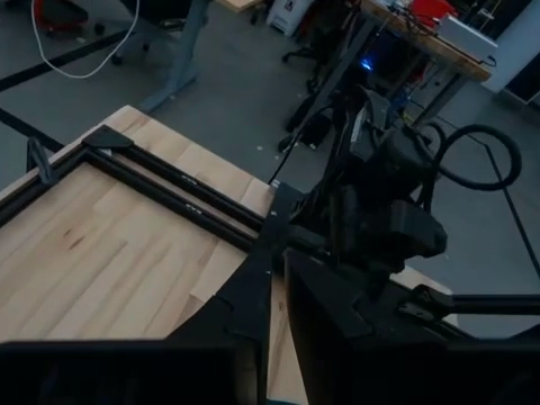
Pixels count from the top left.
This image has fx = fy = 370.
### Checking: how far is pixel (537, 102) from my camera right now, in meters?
6.172 m.

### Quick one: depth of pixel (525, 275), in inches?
111.7 in.

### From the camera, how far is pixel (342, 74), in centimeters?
221.2 cm.

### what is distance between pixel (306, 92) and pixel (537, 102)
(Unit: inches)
192.4 in.

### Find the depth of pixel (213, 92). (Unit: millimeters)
2652 mm.

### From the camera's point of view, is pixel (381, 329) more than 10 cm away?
No.

